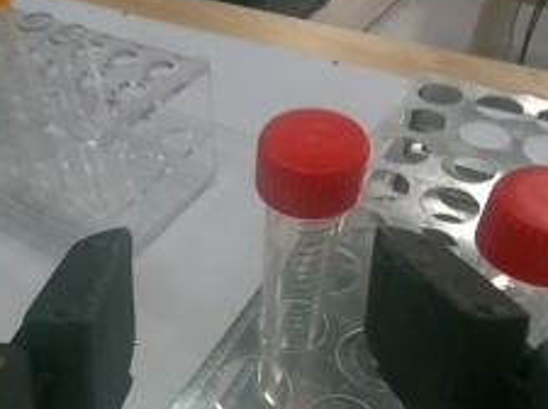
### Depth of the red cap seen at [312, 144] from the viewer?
0.098 metres.

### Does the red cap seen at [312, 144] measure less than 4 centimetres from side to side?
Yes.

